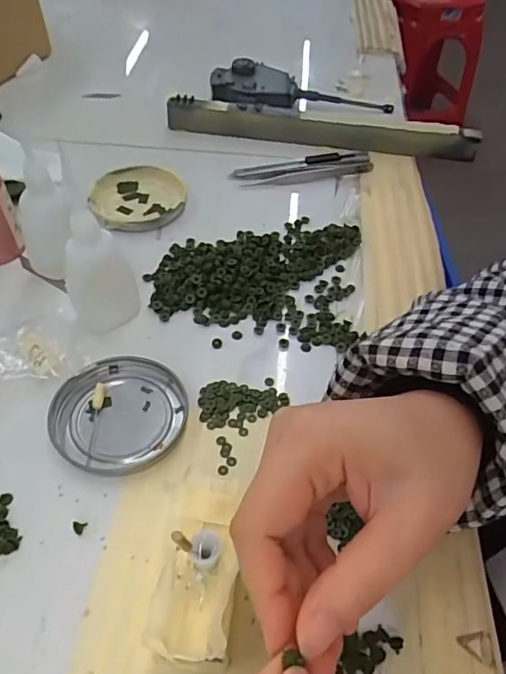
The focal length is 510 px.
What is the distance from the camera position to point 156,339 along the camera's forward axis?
351mm

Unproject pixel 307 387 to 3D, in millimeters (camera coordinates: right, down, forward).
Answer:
(35, 33, 329)

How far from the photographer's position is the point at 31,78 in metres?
0.59

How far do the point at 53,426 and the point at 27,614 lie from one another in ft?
0.33

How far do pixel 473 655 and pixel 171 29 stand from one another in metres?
1.19

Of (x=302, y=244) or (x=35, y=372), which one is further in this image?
(x=302, y=244)

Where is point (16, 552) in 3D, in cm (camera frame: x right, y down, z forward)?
(-12.0, 11.0, 25.4)

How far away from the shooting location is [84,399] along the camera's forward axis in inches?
12.39

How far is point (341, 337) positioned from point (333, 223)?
0.415ft

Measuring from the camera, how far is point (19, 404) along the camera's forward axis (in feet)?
1.00

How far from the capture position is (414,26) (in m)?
1.77

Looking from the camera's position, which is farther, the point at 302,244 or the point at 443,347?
the point at 302,244

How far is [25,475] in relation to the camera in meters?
0.28

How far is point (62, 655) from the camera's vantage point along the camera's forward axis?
0.732 ft

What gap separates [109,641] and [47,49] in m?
0.64

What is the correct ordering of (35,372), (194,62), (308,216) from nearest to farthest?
(35,372), (308,216), (194,62)

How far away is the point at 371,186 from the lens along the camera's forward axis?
46.2cm

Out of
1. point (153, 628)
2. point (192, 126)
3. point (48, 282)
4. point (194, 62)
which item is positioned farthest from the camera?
point (194, 62)

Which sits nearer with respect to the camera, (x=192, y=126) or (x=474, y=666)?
(x=474, y=666)

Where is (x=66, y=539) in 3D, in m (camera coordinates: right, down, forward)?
(-0.097, 0.106, 0.259)

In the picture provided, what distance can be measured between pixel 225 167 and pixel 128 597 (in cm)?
37.5

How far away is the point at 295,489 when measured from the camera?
173 millimetres

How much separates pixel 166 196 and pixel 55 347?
0.610 ft
